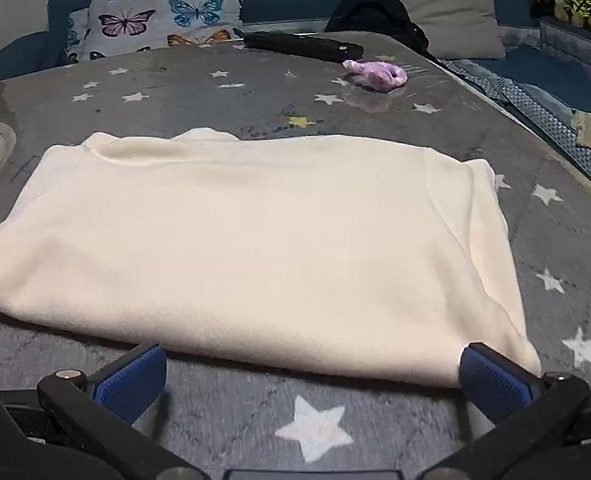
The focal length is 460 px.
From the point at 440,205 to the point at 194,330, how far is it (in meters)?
0.13

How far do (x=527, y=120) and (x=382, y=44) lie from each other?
96.0 centimetres

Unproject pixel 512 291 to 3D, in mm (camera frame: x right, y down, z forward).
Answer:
(93, 22, 179)

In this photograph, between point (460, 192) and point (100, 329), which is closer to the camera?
point (100, 329)

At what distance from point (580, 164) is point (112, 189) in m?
1.25

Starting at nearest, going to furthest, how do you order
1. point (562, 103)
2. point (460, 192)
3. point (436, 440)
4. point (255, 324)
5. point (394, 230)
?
1. point (436, 440)
2. point (255, 324)
3. point (394, 230)
4. point (460, 192)
5. point (562, 103)

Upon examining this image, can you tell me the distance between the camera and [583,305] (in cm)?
18.9

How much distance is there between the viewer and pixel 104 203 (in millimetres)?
218

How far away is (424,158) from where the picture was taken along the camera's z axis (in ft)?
0.80

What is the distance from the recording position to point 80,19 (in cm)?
153.6

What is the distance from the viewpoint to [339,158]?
0.803 ft

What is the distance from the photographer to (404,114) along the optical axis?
14.68 inches

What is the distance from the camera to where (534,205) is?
25.9 centimetres

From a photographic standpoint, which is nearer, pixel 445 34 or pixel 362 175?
pixel 362 175

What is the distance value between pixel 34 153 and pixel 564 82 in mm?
1758

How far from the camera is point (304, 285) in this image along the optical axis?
0.583ft

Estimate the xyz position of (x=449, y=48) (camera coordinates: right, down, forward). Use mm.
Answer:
(634, -796, 1692)

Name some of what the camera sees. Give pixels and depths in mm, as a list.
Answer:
- dark bar (303, 45): 522 mm
- star-patterned table (312, 424): 151 mm
- pink toy (377, 74): 411 mm
